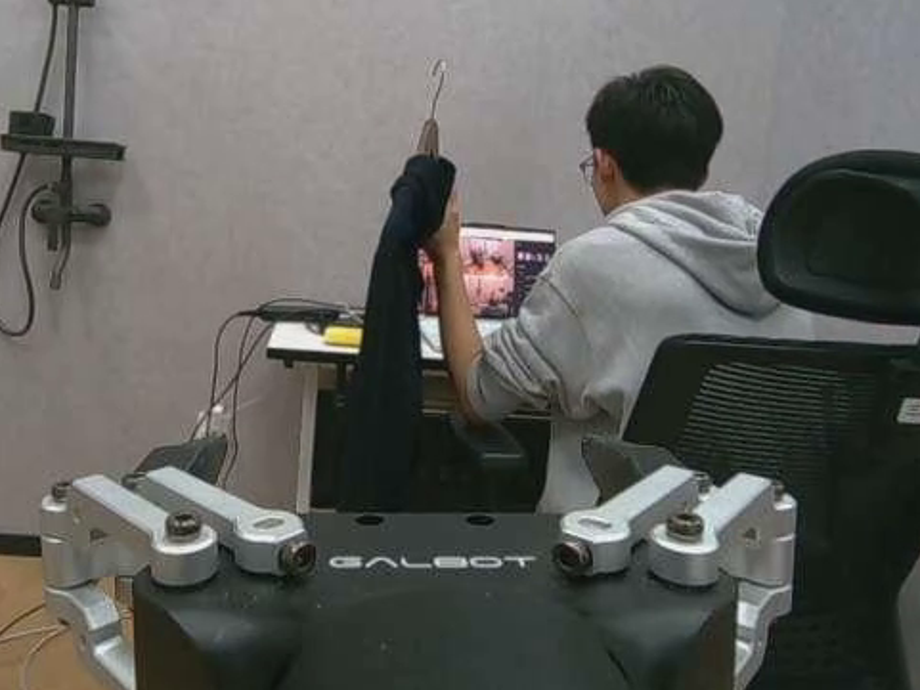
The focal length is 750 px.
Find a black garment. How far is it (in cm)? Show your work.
Location: (385, 396)
Endpoints: (363, 329), (420, 337)
Apparent size = √((420 - 363)² + (337 - 329)²) = 58 px
Real size ≈ 7.6 cm
Depth = focal length · real size / apparent size = 750 · 7.6 / 58 = 98.3 cm
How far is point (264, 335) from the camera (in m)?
1.943
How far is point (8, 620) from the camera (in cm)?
172.2
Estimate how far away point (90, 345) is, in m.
1.951
